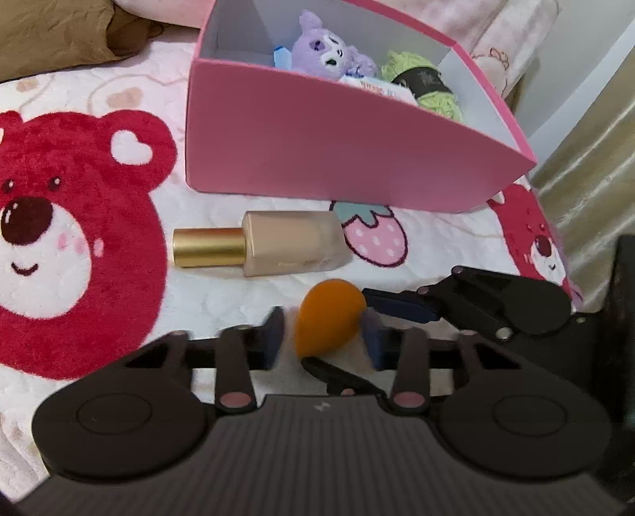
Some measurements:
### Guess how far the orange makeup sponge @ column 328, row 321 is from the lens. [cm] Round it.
16

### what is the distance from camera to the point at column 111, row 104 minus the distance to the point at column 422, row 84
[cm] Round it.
-8

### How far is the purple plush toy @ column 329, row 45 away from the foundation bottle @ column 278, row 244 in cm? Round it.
21

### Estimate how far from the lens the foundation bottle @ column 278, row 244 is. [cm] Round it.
18

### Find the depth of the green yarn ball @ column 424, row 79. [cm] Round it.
27

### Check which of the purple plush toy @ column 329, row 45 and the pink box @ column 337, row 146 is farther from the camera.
purple plush toy

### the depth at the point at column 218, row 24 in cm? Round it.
24

